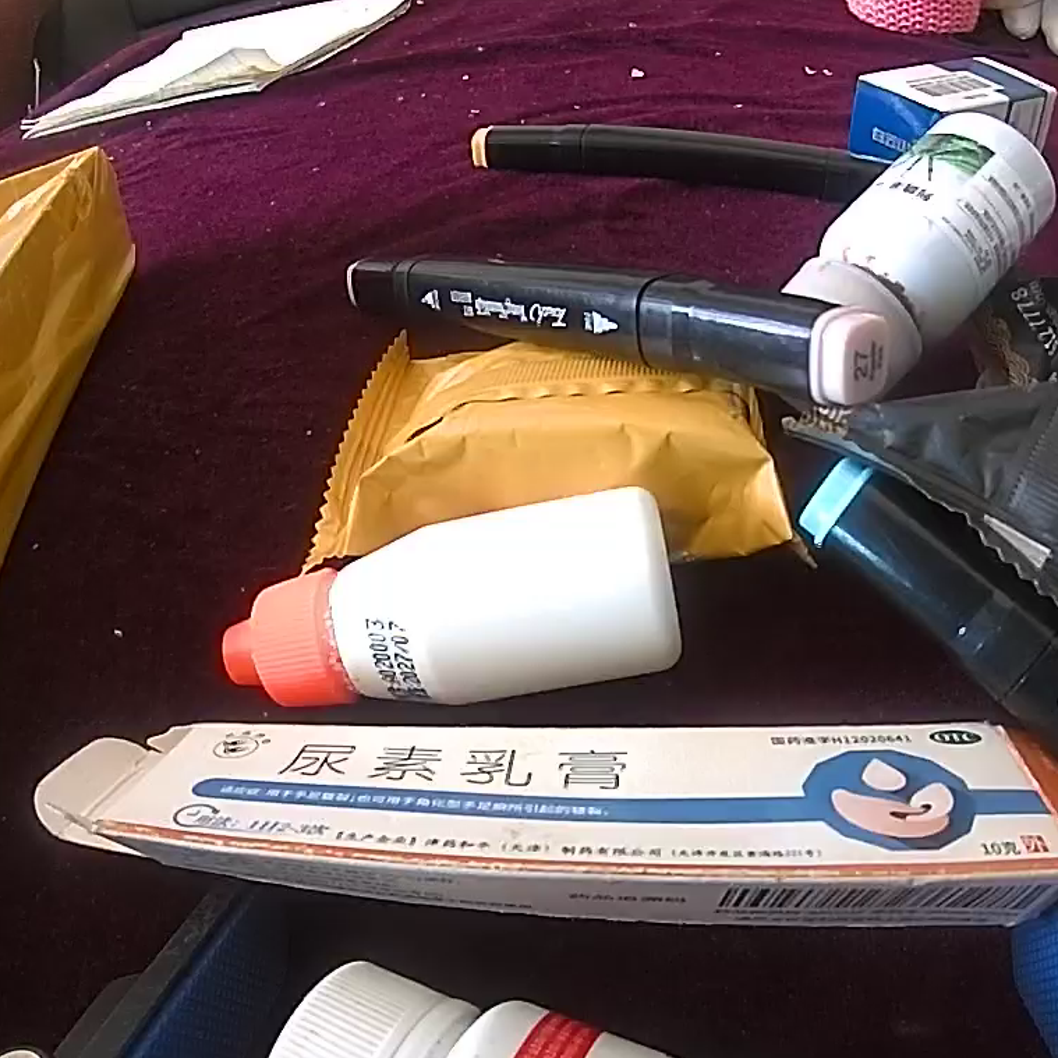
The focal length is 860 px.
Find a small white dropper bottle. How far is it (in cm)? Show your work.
Pixel: (470, 594)
Edges: (430, 524), (462, 704)
Span in the image = √((462 - 430)² + (704 - 524)²) = 183 px
Real span ≈ 2.5 cm
Distance from the camera = focal length × real span / span in the image = 860 × 2.5 / 183 = 11.7 cm
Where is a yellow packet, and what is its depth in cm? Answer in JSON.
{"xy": [554, 459], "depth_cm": 12.6}
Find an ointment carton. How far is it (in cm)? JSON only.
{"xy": [580, 820], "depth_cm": 9.0}
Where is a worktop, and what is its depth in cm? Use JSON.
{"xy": [250, 162], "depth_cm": 26.2}
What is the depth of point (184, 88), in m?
0.312
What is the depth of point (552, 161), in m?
0.228
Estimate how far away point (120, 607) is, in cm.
14.0
